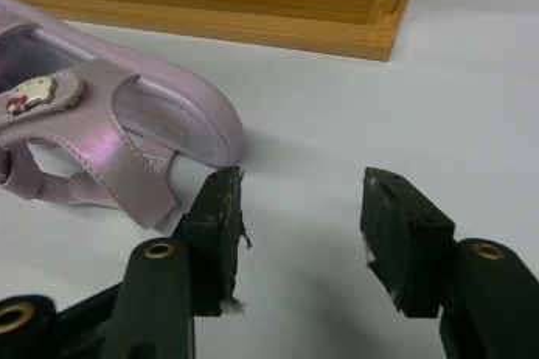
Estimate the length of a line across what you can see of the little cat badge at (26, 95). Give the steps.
Physical span ≈ 1.7 cm
Edges: (6, 103), (55, 84)
Apparent span = sqrt((55 - 6)^2 + (103 - 84)^2) = 53 px
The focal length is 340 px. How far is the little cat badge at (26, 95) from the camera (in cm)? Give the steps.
Distance = focal length * physical span / apparent span = 340 * 1.7 / 53 = 10.9 cm
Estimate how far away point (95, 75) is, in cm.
12.3
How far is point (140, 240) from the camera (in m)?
0.148
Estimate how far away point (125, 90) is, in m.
0.144
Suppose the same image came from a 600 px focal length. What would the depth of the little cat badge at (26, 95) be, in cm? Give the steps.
Distance = focal length * physical span / apparent span = 600 * 1.7 / 53 = 19.2 cm
